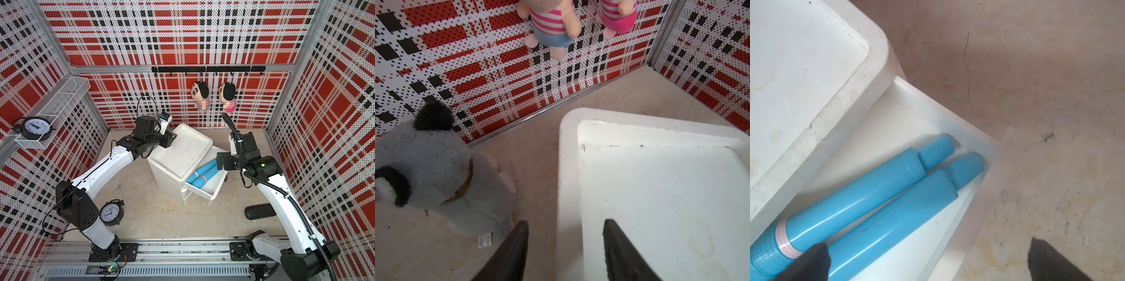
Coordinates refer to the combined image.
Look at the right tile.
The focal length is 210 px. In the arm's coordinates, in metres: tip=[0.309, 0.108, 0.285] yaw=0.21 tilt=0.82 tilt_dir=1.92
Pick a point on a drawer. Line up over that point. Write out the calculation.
Drawer: at (965, 216)
Where the gripper would land: (939, 247)
Gap right in the picture ≈ 0.019 m
Gap up in the picture ≈ 0.019 m
Picture right, in the arm's axes = (cos(yaw), sin(yaw)) = (cos(0.21), sin(0.21)) = (0.978, 0.208)
Picture up, in the arm's axes = (-sin(yaw), cos(yaw)) = (-0.208, 0.978)
Move = gap right × picture right + gap up × picture up = 0.019 × (0.978, 0.208) + 0.019 × (-0.208, 0.978) = (0.015, 0.023) m
New position = tip + move = (0.309, 0.108) + (0.015, 0.023) = (0.324, 0.131) m
Distance to move = √(0.015² + 0.023²) = 0.027 m
Lined up already (within 0.02 m)? 0.027 ≥ 0.02, so no
